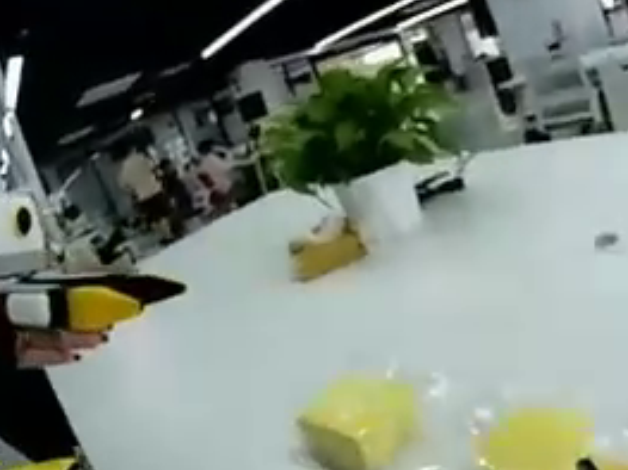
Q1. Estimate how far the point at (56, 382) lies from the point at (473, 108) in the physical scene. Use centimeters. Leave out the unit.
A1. 506

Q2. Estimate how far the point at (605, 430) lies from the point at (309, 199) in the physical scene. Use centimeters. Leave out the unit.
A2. 141

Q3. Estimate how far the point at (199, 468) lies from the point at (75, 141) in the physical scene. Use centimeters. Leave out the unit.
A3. 595

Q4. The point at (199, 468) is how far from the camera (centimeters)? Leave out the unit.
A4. 46

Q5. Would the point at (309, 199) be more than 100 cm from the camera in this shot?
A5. yes

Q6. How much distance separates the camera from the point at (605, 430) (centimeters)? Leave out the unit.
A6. 30

